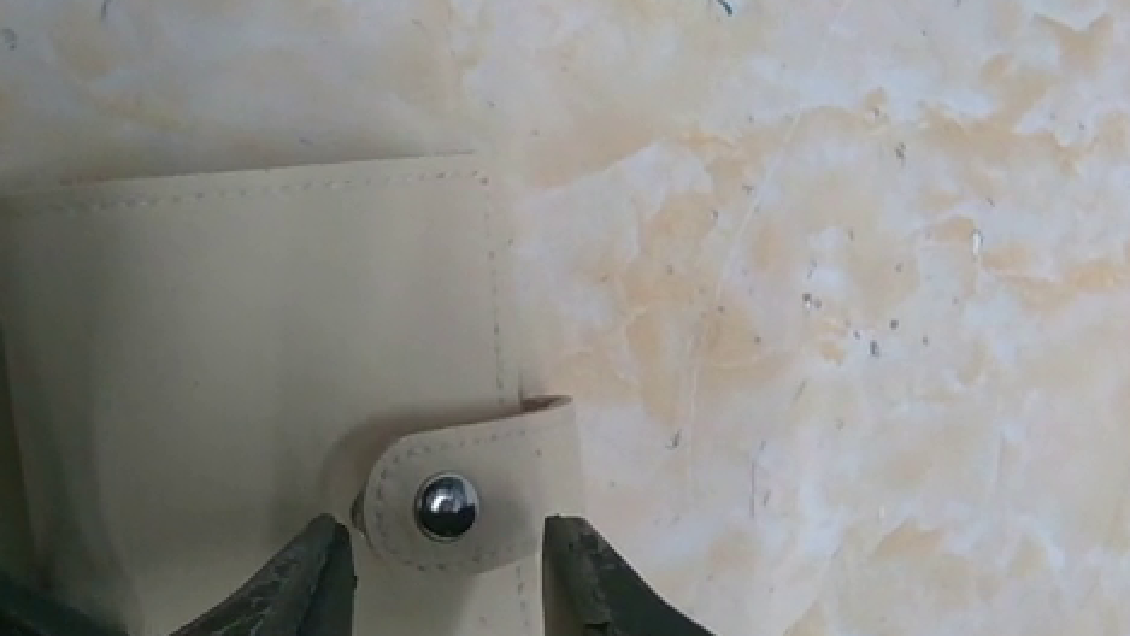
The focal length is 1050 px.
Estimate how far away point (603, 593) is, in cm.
10.9
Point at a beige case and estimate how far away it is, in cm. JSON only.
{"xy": [261, 348], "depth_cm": 14.5}
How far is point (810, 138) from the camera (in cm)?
21.3
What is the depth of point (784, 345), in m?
0.212
